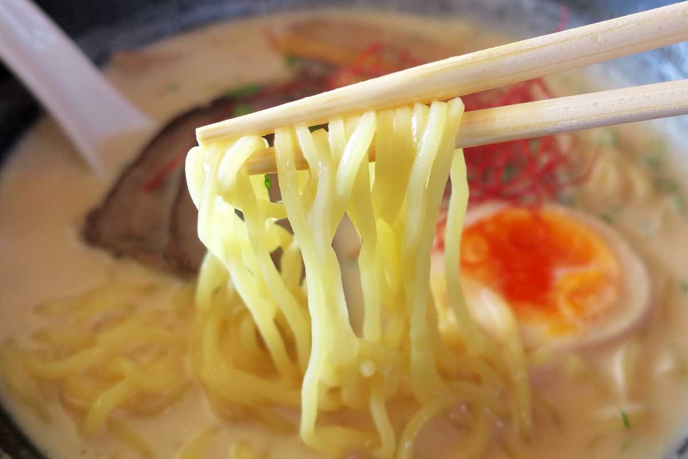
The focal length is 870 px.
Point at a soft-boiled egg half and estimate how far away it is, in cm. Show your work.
Pixel: (544, 275)
Endpoints: (433, 256), (649, 293)
Size in the image = √((649 − 433)² + (293 − 256)²) = 219 px
Actual size ≈ 5.0 cm
Depth = focal length × actual size ÷ size in the image = 870 × 5.0 ÷ 219 = 19.9 cm
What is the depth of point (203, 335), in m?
0.186
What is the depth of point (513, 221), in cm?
20.7
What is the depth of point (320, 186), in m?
0.152
